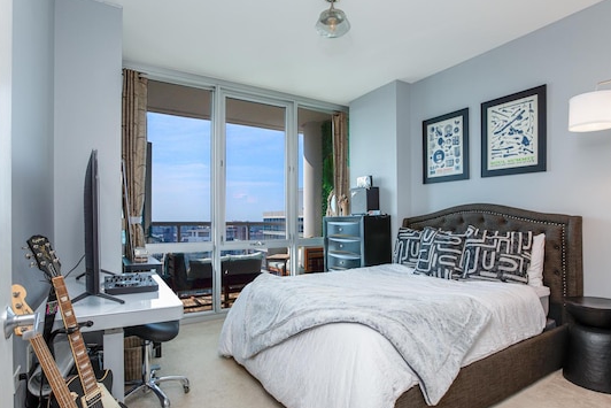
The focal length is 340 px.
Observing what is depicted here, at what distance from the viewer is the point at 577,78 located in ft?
9.30

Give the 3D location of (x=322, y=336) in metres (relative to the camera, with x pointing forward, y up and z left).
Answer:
(1.79, -0.70, -0.09)

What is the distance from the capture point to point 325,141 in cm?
506

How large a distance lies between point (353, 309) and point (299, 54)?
2.71 m

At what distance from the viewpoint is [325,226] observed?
14.8ft

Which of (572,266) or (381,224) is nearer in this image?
(572,266)

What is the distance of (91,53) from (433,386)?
3.18 metres

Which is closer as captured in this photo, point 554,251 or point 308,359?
point 308,359

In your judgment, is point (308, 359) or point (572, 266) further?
point (572, 266)

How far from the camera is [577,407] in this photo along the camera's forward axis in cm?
204

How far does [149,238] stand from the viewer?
3843 millimetres

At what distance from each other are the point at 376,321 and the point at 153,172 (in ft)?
10.4

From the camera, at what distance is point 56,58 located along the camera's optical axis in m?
2.54

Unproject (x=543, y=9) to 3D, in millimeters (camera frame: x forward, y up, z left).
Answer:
(2823, 1545, -1903)

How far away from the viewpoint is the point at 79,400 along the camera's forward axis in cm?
129

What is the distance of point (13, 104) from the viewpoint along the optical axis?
1.48 metres

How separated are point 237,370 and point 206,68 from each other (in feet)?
10.2

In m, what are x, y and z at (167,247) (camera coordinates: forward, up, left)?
(3.88, -0.50, 1.57)

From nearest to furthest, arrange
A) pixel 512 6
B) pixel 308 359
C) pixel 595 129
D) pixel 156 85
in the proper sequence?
1. pixel 308 359
2. pixel 595 129
3. pixel 512 6
4. pixel 156 85

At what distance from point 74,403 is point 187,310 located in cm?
302

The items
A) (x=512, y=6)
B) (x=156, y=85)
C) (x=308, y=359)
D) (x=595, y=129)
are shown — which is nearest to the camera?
(x=308, y=359)

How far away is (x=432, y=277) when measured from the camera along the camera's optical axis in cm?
300

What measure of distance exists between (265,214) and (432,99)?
2469 millimetres
